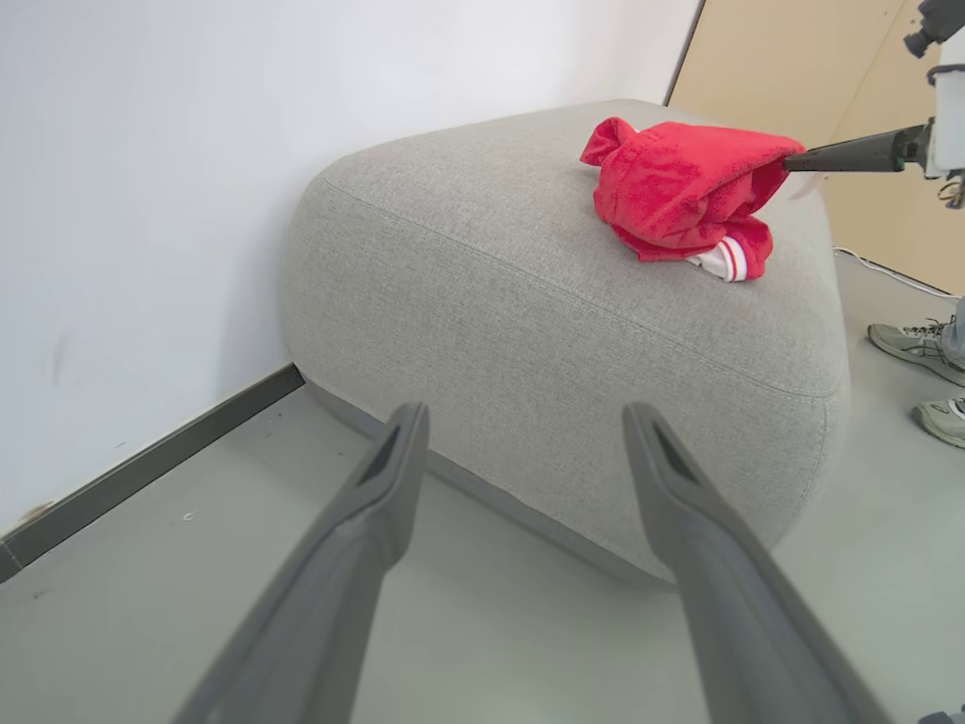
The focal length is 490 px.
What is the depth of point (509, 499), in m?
0.493
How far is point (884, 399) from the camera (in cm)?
98.6
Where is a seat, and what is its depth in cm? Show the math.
Pixel: (546, 303)
Edge pixels: (339, 158), (837, 457)
Span in pixels = sqrt((837 - 339)^2 + (457 - 158)^2) = 581 px
Actual span: about 50.3 cm
Depth = focal length * actual span / span in pixels = 490 * 50.3 / 581 = 42.4 cm
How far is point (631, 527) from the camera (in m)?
0.426
